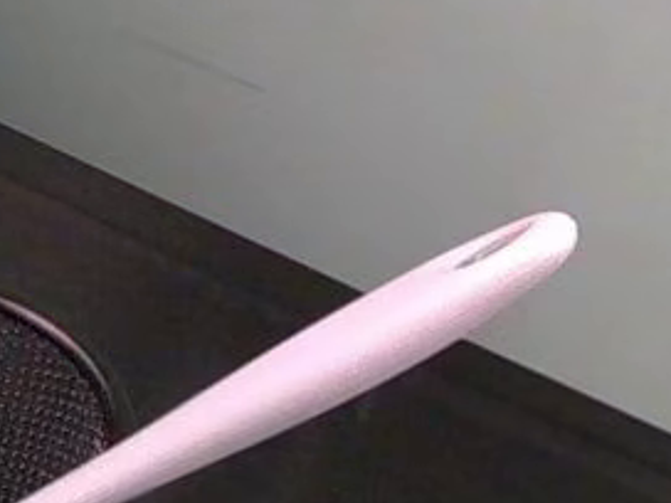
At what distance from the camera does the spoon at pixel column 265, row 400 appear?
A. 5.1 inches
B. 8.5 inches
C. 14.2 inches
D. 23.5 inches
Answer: A. 5.1 inches
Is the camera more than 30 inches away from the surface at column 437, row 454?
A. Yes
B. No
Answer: B. No
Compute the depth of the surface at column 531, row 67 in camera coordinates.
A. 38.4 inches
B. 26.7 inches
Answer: B. 26.7 inches
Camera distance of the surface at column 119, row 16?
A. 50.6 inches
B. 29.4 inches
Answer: B. 29.4 inches
